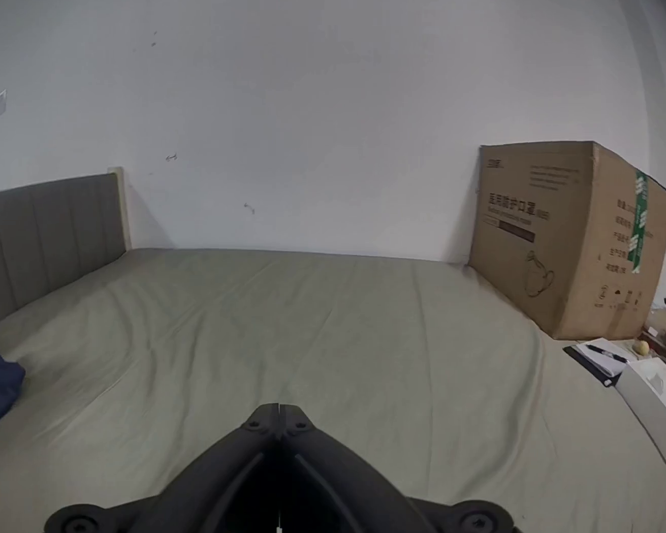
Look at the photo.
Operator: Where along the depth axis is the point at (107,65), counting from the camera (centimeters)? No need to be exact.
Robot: Approximately 84 cm.
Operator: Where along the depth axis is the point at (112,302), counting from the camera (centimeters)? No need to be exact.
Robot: Approximately 58 cm.
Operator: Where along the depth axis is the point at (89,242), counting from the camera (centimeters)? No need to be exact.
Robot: Approximately 80 cm.
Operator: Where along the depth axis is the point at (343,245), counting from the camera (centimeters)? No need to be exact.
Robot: Approximately 115 cm.
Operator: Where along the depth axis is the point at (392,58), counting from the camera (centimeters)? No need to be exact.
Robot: Approximately 93 cm.
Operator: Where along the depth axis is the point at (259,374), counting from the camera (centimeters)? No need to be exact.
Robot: Approximately 42 cm.
